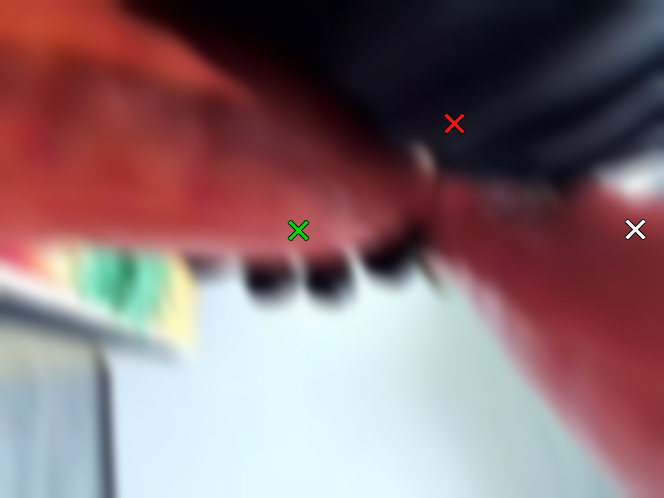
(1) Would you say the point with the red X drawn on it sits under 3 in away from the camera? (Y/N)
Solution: Y
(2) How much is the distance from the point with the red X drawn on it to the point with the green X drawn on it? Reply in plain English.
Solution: The distance is about 1.9 in.
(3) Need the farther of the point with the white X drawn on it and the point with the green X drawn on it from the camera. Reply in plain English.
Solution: That would be the point with the green X drawn on it.
